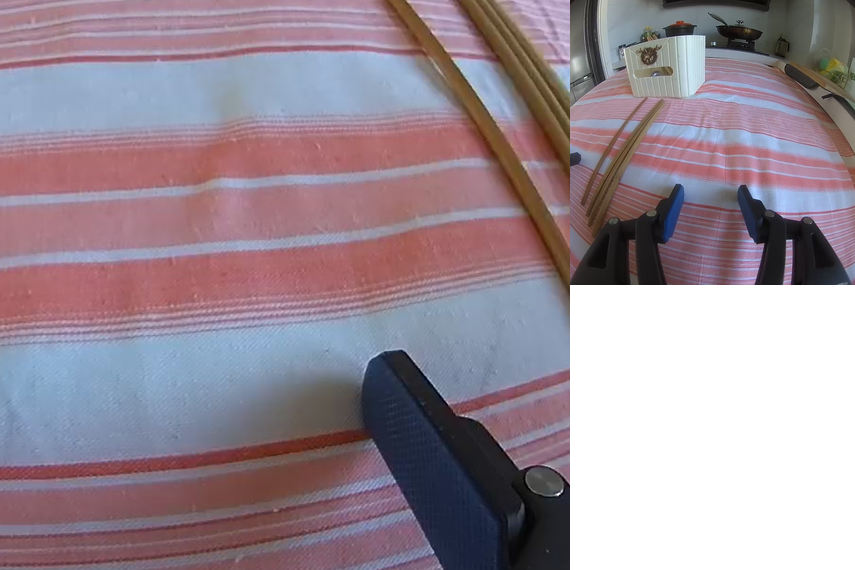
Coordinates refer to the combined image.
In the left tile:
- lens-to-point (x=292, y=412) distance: 115 mm
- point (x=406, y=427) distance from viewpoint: 100 mm
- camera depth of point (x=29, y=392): 103 mm
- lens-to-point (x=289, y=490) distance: 108 mm
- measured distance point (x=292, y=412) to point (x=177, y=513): 30 mm
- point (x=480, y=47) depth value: 189 mm
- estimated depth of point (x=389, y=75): 167 mm
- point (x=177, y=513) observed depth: 101 mm
